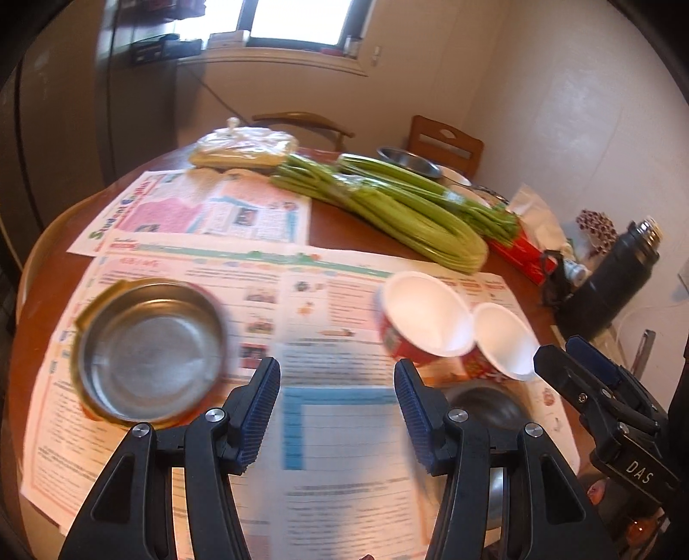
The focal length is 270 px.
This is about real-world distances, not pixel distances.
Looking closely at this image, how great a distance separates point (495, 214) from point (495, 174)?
899 mm

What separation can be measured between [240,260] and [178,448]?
267 mm

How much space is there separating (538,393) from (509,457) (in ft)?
1.045

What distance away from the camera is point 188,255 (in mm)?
288

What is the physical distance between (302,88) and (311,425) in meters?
1.329

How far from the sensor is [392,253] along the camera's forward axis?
38.8 cm

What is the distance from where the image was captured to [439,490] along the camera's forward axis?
176 millimetres

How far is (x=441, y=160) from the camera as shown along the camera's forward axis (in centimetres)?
110.8

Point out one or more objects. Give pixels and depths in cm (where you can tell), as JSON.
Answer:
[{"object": "steel bowl", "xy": [487, 409], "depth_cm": 21.9}, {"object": "dark flask", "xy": [612, 280]}, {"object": "steel plate", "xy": [147, 345], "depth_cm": 18.3}, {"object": "bagged food packet", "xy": [241, 149], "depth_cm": 43.4}]

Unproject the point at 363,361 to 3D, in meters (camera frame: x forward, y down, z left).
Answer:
(0.252, 0.064, -0.023)

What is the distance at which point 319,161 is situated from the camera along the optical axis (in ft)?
1.907

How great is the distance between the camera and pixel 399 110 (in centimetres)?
109.8

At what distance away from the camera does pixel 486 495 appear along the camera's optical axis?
1.66 inches

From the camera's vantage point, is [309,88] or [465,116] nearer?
[309,88]

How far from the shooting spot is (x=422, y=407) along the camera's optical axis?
8.2 centimetres

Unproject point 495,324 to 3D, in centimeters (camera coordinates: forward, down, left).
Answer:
(29.0, 3.7, -19.3)

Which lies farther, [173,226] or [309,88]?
[309,88]

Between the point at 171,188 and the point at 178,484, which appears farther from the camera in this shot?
the point at 171,188
